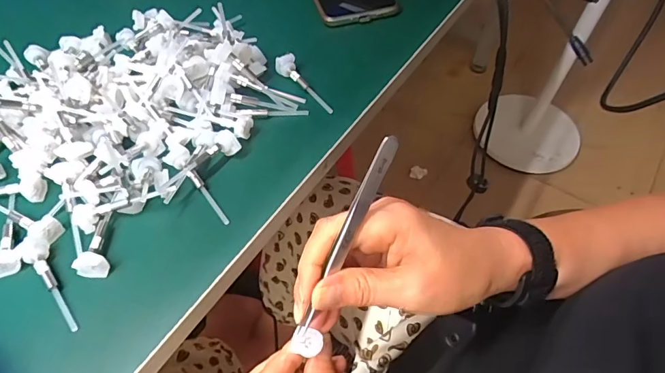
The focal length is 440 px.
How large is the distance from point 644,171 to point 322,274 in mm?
1337

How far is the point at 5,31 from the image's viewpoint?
1.409ft

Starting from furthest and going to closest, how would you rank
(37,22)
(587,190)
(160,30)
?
(587,190), (37,22), (160,30)

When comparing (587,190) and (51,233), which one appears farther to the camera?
(587,190)

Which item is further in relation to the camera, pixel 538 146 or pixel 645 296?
pixel 538 146

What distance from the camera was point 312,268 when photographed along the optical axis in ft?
0.800

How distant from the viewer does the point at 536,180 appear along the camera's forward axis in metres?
1.172

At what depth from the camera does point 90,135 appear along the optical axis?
12.64 inches

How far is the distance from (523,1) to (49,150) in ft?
4.138

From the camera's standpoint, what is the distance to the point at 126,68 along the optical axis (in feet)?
1.137

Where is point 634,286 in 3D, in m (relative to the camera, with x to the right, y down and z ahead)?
(0.185, 0.061, 0.267)

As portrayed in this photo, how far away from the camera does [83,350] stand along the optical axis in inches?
9.74

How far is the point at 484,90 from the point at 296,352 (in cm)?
128.7

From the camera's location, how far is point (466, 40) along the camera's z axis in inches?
49.38

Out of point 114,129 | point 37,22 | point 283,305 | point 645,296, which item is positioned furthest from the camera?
point 283,305

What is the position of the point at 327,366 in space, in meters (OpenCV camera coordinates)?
(-0.003, 0.110, 0.267)

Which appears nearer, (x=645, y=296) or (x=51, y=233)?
(x=645, y=296)

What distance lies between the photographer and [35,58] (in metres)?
0.377

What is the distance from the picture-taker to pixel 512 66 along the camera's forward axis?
1.470 metres

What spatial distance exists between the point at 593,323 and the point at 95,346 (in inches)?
11.35

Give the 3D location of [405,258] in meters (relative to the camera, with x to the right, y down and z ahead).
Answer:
(0.042, 0.042, 0.252)

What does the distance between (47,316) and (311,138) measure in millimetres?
210

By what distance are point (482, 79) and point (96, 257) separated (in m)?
1.305
